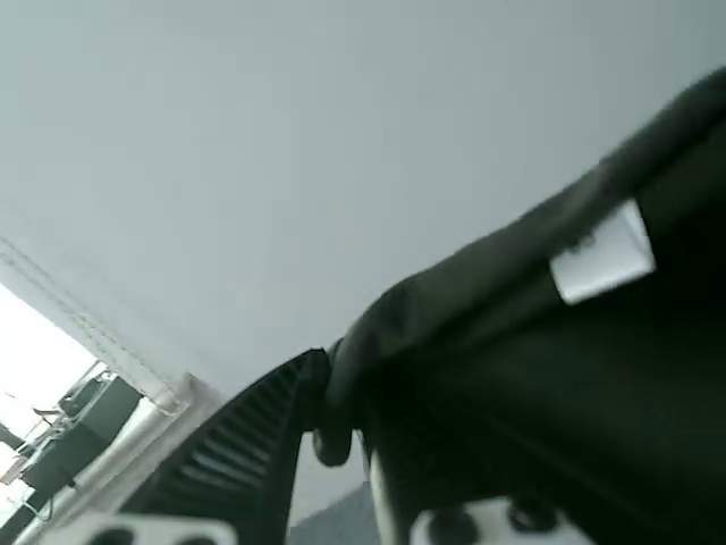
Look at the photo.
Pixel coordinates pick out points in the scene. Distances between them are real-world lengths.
How far do you reckon the spot at pixel (424, 487) is from the spot at pixel (428, 169)? No need to be exact.
46 cm
Tell me the distance from the camera to the spot at pixel (352, 301). No need to be exact.
57 cm
Tell me how far into the scene the spot at pixel (369, 285) sits, measured from the camera. No need to be exact.
57 cm
Q: distance between the spot at pixel (244, 101) and the spot at pixel (352, 301)? No need to be exact.
24 cm
